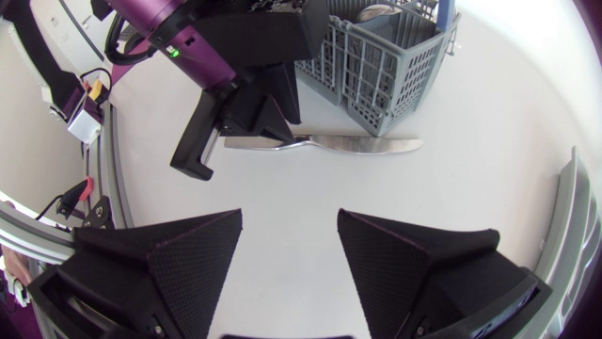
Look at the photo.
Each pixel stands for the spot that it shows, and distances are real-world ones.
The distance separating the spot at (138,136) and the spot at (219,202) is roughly 21.8 cm.
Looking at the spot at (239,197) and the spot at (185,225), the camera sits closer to the spot at (185,225).
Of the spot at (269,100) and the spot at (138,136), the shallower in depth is the spot at (269,100).
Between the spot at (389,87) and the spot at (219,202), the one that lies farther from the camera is the spot at (219,202).
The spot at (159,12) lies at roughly 7.6 cm from the camera.
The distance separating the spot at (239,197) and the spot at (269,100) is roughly 11.5 cm.
